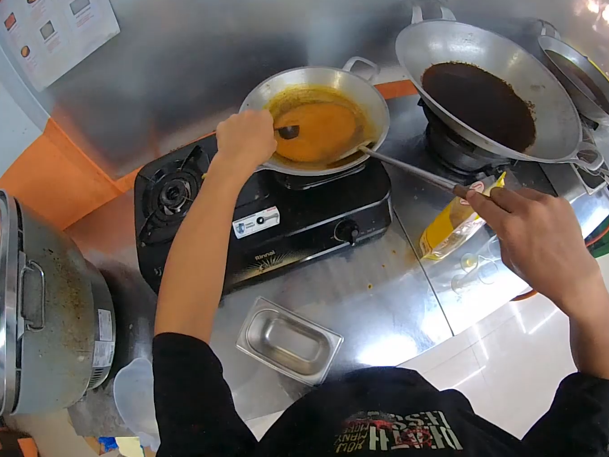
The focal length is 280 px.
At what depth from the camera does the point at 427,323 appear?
0.537 metres

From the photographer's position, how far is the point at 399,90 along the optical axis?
2.892 ft

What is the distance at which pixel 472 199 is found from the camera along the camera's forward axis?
0.244 m

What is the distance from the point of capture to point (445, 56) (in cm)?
57.9

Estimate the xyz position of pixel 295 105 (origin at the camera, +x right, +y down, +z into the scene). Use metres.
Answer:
(-0.026, -0.279, 0.586)

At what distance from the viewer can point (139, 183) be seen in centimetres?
58.5

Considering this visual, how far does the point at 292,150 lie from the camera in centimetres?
54.0

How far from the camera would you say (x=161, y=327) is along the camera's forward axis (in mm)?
252

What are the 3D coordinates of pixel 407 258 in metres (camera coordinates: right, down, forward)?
(0.233, 0.068, 0.599)

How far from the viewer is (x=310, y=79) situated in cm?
57.4

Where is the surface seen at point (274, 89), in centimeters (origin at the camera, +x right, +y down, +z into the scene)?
(-7.6, -31.1, 56.8)

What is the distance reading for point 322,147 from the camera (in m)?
0.539

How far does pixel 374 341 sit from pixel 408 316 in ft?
0.302
